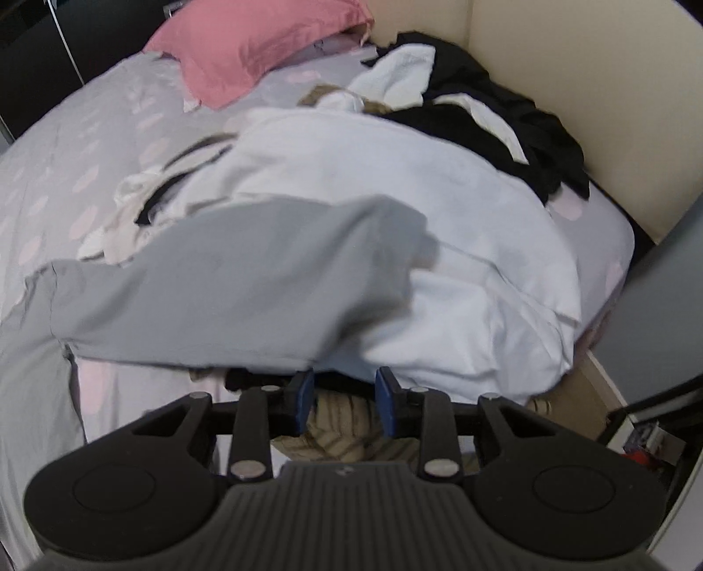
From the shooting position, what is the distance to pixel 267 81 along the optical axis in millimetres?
577

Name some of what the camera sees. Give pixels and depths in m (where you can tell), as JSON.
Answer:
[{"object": "tan striped cloth", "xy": [338, 431], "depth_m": 0.211}, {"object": "pink pillow", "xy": [255, 48], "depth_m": 0.537}, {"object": "gray sleeve", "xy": [246, 290]}, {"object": "cream padded wall", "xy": [571, 78], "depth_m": 0.325}]

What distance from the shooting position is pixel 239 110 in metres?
0.528

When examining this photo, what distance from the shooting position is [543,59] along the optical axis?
34.3 centimetres

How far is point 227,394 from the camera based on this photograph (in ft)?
0.931

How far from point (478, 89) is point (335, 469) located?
58.8 cm

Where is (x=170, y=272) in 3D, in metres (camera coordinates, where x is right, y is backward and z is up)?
(-0.158, -0.265, 0.019)

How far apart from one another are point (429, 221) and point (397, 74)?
0.447m

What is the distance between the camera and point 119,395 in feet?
0.918

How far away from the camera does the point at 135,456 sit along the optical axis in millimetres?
51

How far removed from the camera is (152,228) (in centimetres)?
33.3

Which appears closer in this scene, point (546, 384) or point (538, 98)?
point (546, 384)

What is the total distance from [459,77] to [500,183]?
0.354 meters

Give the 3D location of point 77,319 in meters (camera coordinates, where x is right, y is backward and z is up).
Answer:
(-0.335, -0.307, -0.032)

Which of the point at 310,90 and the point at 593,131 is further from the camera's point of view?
the point at 310,90

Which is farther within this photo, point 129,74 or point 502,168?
point 129,74

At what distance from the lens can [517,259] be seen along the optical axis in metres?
0.230

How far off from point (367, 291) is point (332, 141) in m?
0.107
